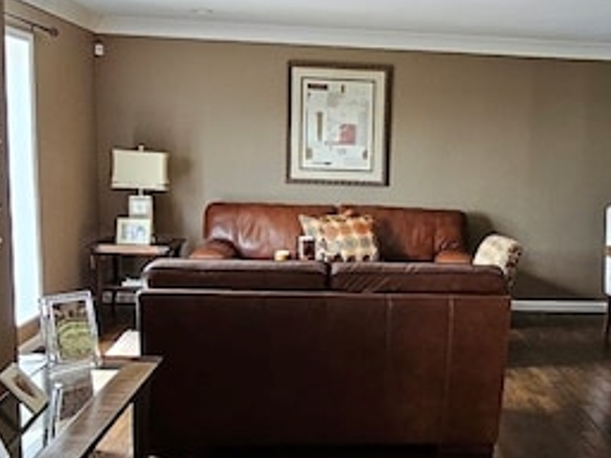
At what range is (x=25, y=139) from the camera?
19.8 ft

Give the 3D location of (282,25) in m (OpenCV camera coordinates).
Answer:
(-0.15, -1.60, 7.36)

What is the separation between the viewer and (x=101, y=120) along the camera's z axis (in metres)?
7.67

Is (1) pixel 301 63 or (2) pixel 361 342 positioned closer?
(2) pixel 361 342

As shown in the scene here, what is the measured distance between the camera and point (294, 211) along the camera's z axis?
24.3ft

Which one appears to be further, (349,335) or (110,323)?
(110,323)

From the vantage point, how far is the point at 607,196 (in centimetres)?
770

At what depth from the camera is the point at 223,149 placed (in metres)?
7.71

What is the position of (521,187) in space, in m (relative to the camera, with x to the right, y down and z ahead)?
(1.88, -0.36, 7.70)

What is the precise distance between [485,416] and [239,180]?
4.13 m

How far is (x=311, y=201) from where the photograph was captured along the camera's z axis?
305 inches

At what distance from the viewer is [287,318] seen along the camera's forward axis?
3.96 metres

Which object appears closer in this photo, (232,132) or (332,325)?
(332,325)

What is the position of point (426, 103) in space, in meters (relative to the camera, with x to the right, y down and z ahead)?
(1.03, -1.06, 7.66)

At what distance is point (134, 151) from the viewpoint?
7.57m

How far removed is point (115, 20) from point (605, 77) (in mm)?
4063

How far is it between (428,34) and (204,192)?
2269 millimetres

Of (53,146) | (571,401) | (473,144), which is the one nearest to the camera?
(571,401)

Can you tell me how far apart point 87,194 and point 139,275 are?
29.9 inches

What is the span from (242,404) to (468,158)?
426 cm

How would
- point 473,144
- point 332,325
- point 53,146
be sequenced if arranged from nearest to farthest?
1. point 332,325
2. point 53,146
3. point 473,144

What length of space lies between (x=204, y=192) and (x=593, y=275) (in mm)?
3461

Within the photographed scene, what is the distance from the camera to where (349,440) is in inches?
160
